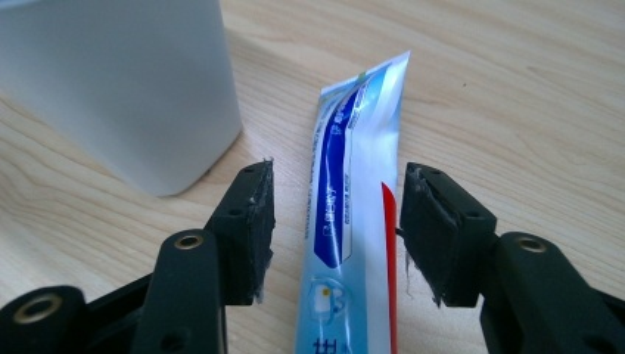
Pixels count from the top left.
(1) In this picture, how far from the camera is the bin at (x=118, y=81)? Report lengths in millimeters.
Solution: 97 mm
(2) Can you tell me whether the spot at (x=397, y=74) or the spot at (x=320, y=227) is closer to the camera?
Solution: the spot at (x=320, y=227)
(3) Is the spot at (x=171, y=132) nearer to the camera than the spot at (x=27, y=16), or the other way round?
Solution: the spot at (x=27, y=16)
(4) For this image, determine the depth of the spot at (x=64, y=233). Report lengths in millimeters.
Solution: 156 mm
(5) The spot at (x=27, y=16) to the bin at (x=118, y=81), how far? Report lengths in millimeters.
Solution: 28 mm
